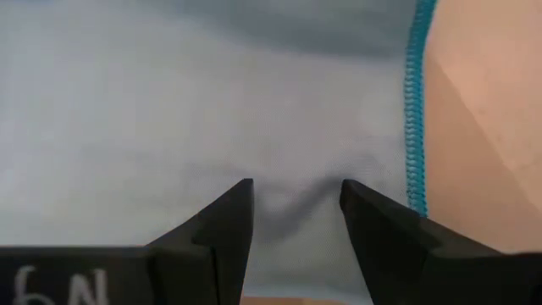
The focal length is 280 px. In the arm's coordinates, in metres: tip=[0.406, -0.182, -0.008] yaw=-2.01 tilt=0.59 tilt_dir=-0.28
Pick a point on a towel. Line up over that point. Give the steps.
Towel: pixel (297, 191)
Spot straight below the gripper: (296, 200)
Offset right in the image ~ 0.000 m
Offset up in the image ~ 0.004 m
Image right, in the arm's axes = (cos(yaw), sin(yaw)) = (cos(-2.01), sin(-2.01)) = (-0.425, -0.905)
Image up, in the arm's axes = (-sin(yaw), cos(yaw)) = (0.905, -0.425)
Move = offset right * image right + offset up * image up = 0.000 * (-0.425, -0.905) + 0.004 * (0.905, -0.425) = (0.004, -0.002) m
New position = tip + move = (0.406, -0.182) + (0.004, -0.002) = (0.410, -0.184) m
Length of the move = sqrt(0.004**2 + (-0.002)**2) = 0.004 m
Lined up before moving (within 0.02 m)? 0.004 < 0.02, so yes
